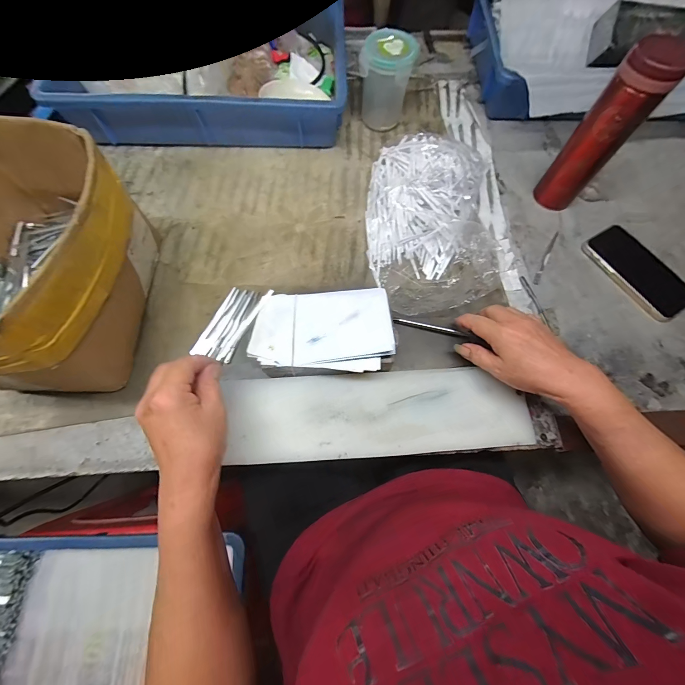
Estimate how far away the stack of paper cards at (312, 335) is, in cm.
35.9
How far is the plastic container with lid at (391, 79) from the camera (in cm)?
48.2
